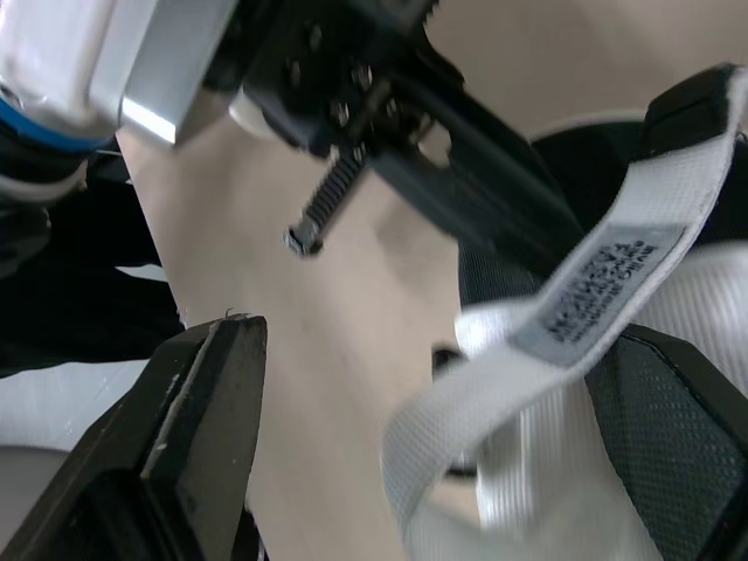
Question: Wider than 2.6 centimeters? I mean the grey label at <567, 326>.
Answer: No.

Question: Give me a length estimate for the grey label at <567, 326>. Use centimetres. No need to be exact. Tell me briefly.
Answer: I make the grey label at <567, 326> about 3 centimeters.

